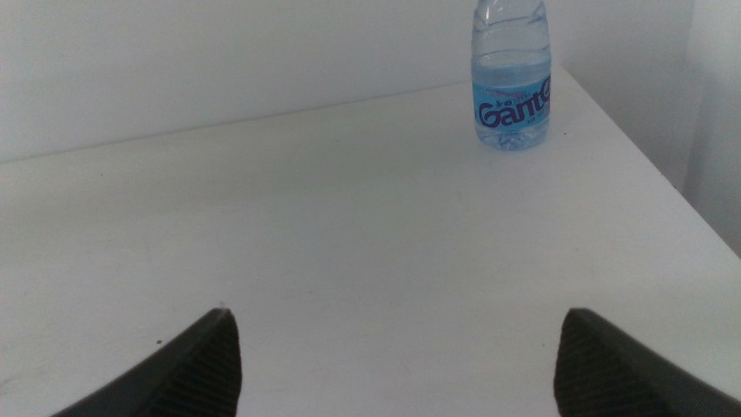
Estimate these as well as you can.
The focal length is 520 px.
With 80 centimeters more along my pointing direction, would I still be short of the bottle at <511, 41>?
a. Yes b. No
b.
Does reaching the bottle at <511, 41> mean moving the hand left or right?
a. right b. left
a.
